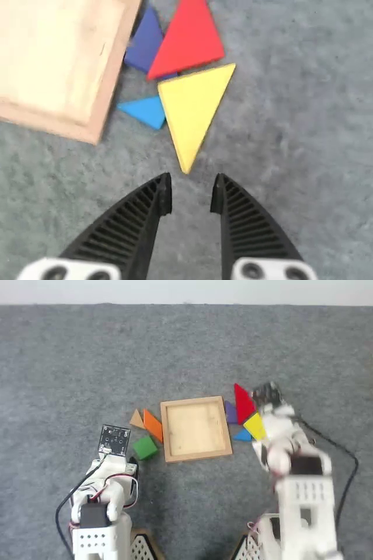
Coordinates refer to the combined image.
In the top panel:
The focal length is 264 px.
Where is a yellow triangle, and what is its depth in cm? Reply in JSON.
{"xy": [192, 106], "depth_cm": 20.3}
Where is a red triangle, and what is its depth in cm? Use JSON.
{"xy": [187, 39], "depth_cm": 21.0}
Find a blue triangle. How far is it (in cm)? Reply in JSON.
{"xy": [144, 110], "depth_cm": 19.7}
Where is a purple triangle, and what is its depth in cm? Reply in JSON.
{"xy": [144, 44], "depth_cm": 20.1}
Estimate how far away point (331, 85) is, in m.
0.241
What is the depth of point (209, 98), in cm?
20.7
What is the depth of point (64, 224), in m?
0.189
